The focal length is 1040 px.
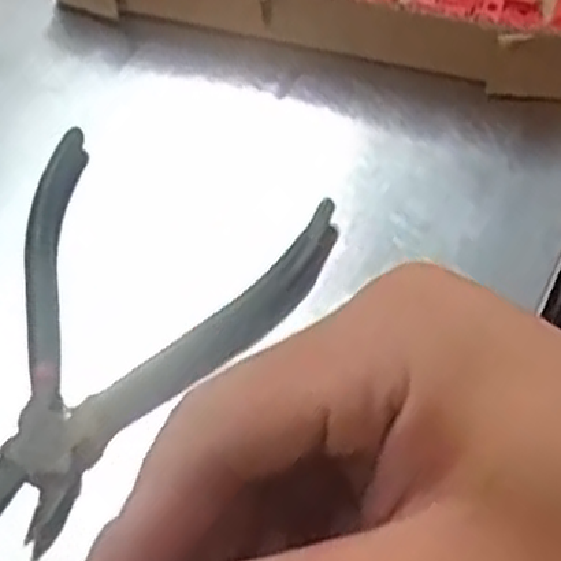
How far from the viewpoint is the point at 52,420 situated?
0.325 meters

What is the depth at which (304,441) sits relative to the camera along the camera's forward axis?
7.12 inches

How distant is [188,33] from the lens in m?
0.421

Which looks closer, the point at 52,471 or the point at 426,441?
the point at 426,441

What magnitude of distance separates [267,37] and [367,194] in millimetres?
81

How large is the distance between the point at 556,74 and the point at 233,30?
128 millimetres

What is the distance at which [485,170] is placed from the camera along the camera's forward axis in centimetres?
38.4

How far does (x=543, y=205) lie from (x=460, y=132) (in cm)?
4.4

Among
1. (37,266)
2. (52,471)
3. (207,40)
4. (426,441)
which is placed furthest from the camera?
(207,40)

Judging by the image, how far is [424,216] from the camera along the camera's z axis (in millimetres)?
372

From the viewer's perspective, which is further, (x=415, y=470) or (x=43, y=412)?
(x=43, y=412)

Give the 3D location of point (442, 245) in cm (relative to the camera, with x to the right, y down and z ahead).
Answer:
(5.8, -1.2, 36.7)

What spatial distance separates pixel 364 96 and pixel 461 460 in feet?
0.803

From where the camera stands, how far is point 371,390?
0.583ft

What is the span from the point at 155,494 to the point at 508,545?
6.2 centimetres

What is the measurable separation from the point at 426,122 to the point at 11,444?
0.619 feet

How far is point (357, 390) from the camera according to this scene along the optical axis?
0.584ft

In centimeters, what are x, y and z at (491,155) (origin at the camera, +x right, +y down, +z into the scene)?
(8.0, -4.7, 38.7)

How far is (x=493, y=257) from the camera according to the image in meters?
0.361

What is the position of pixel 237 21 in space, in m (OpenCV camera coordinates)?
(-0.017, -0.103, 0.408)

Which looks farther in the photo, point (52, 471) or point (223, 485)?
point (52, 471)

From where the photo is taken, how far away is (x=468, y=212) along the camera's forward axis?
1.221 ft

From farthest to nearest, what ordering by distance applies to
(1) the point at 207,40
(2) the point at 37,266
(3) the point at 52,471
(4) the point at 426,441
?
(1) the point at 207,40, (2) the point at 37,266, (3) the point at 52,471, (4) the point at 426,441
